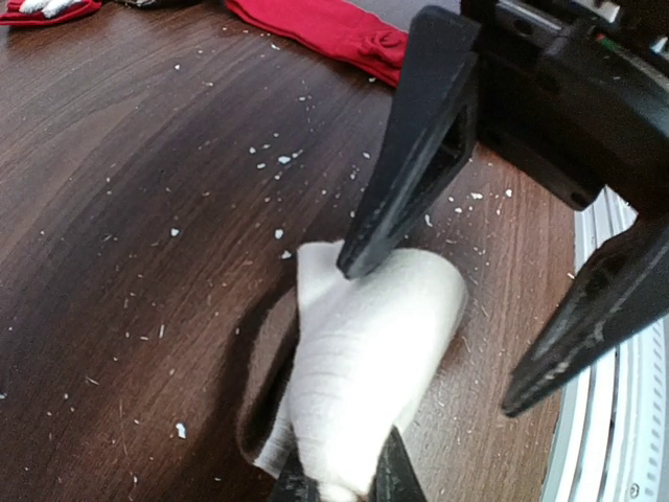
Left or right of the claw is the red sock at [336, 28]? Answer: left
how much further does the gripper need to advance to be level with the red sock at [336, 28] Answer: 204 mm
